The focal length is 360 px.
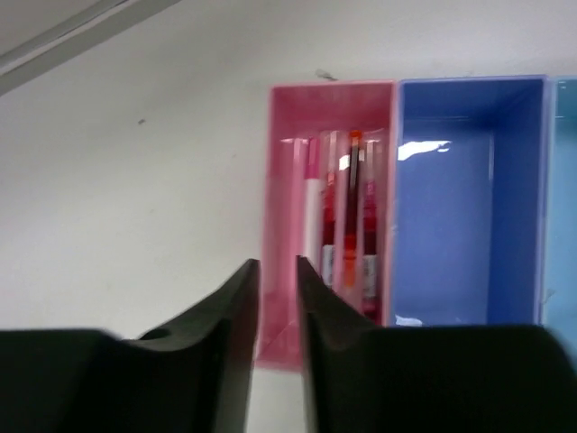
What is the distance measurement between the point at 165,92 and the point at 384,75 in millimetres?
182

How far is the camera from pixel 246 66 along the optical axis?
0.29 m

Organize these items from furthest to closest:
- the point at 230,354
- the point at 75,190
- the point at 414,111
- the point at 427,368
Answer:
1. the point at 75,190
2. the point at 414,111
3. the point at 230,354
4. the point at 427,368

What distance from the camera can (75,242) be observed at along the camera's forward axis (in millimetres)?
321

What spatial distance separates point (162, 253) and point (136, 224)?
35 mm

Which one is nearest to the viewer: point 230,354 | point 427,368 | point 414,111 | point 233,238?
point 427,368

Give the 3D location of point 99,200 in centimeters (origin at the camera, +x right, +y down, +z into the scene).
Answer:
(-17.0, -1.6, 31.6)

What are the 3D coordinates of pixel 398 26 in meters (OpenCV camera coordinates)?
(0.081, -0.143, 0.262)

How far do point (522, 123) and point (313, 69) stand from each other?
0.493ft

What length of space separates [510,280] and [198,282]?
223mm

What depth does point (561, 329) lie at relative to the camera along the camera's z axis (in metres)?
0.23

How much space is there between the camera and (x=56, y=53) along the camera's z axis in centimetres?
33.1

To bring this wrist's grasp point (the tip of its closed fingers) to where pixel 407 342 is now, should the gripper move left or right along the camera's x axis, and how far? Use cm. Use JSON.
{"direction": "right", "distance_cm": 1.6}

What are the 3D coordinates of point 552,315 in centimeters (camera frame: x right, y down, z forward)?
(17.3, 6.3, 23.3)

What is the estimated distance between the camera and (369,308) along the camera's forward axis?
25.2 centimetres

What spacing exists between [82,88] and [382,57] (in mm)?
266

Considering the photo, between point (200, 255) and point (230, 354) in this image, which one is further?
point (200, 255)

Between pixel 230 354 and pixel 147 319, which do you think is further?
pixel 147 319

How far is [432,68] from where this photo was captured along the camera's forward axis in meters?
0.26

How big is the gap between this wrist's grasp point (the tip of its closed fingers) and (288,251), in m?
0.11

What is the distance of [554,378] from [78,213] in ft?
1.19

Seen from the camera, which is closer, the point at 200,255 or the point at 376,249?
the point at 376,249

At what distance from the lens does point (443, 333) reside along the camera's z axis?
0.03 meters

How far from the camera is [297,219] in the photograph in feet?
0.87

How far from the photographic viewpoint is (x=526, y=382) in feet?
0.10

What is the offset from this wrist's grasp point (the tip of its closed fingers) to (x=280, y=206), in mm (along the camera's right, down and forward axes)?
(-1, -28, 84)

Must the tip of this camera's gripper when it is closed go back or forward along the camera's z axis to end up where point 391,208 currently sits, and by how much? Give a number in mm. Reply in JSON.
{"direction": "forward", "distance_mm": 43}
